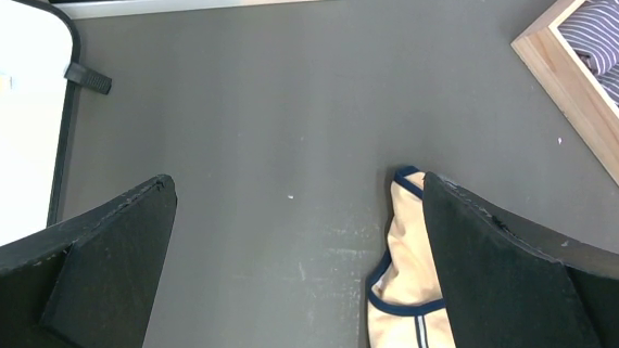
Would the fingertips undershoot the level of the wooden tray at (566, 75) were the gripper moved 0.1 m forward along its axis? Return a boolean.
true
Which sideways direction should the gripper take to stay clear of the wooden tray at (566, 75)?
left
